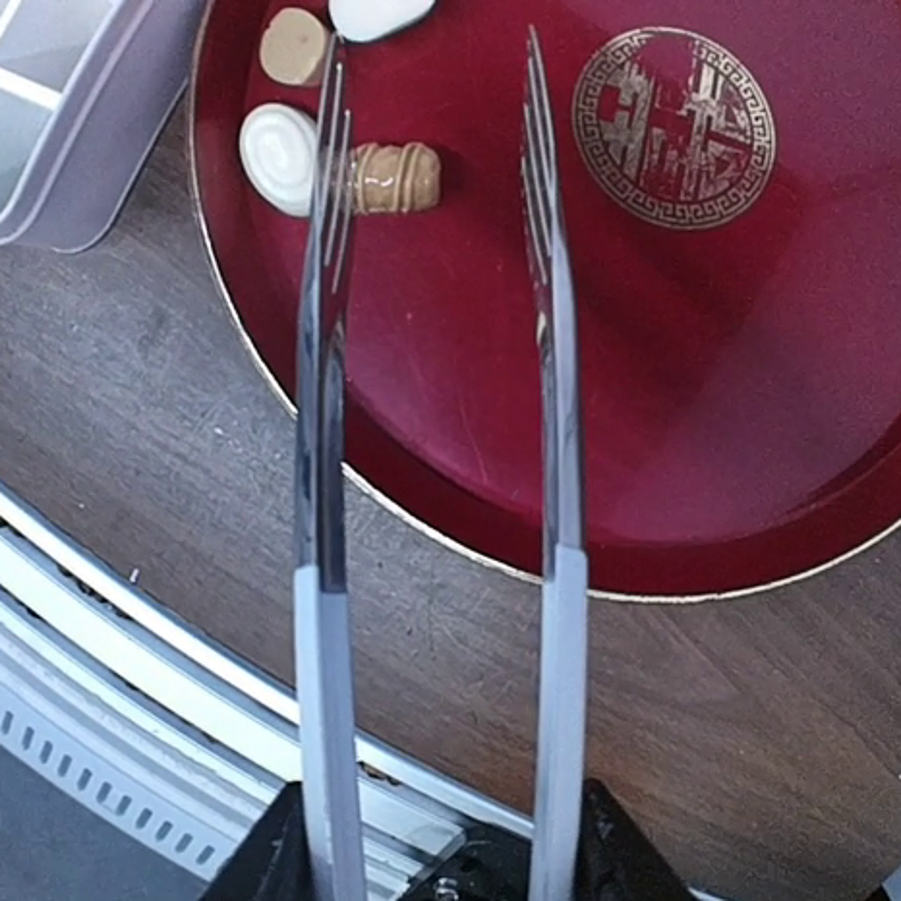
To aim the arm at the red plate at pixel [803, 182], jog it twelve centimetres right and ten centimetres up.
The left-right offset of the white divided box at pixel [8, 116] with respect to the end effector is fourteen centimetres left.
From where the picture was taken, the white divided box is about sixteen centimetres away.
